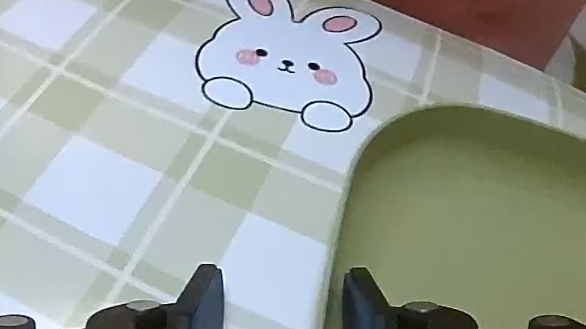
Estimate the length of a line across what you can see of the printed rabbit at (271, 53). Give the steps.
Real size ≈ 6.9 cm
Edges: (211, 34), (373, 87)
Size in pixels = √((373 − 211)² + (87 − 34)²) = 170 px
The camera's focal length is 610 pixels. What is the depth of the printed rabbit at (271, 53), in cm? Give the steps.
Distance = focal length × real size ÷ size in pixels = 610 × 6.9 ÷ 170 = 24.8 cm
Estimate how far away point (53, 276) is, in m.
0.17
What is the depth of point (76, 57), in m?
0.22
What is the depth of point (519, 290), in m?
0.17
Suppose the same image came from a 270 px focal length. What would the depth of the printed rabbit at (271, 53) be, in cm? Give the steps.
Distance = focal length × real size ÷ size in pixels = 270 × 6.9 ÷ 170 = 11.0 cm
